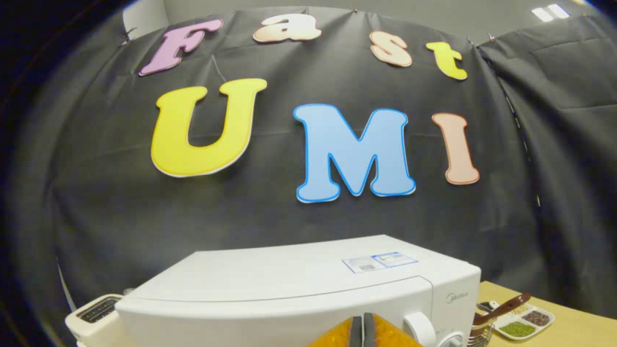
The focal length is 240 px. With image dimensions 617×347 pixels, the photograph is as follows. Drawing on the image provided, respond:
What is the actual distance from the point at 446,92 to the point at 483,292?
898mm

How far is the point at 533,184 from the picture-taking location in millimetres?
697

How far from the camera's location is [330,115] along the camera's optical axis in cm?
67.6

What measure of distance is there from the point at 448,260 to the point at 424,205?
0.454m

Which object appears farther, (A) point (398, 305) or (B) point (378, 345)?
(A) point (398, 305)

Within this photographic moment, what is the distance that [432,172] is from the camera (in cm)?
70.2

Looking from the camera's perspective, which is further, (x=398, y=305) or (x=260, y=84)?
(x=260, y=84)

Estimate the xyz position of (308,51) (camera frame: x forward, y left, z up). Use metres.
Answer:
(0.730, 0.027, 0.497)

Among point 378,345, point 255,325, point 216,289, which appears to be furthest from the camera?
point 216,289

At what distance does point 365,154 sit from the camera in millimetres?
669

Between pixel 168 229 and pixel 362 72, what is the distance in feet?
2.675

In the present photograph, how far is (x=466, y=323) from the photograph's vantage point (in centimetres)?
18.7

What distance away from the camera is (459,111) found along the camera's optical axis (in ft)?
2.626

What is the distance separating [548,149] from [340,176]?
96.3 centimetres

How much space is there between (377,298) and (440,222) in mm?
603

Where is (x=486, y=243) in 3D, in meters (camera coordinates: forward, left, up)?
(0.649, -0.664, -0.277)

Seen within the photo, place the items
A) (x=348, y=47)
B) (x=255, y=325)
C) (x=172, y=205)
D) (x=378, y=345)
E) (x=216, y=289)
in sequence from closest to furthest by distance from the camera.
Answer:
(x=378, y=345) → (x=255, y=325) → (x=216, y=289) → (x=172, y=205) → (x=348, y=47)

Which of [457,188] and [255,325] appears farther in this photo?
[457,188]

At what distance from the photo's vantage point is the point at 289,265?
310 mm

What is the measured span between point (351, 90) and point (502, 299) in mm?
887

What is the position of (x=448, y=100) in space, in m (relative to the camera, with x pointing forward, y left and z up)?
(0.802, -0.547, 0.371)

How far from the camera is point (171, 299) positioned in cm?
18.8

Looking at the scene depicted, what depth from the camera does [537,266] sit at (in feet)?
1.936
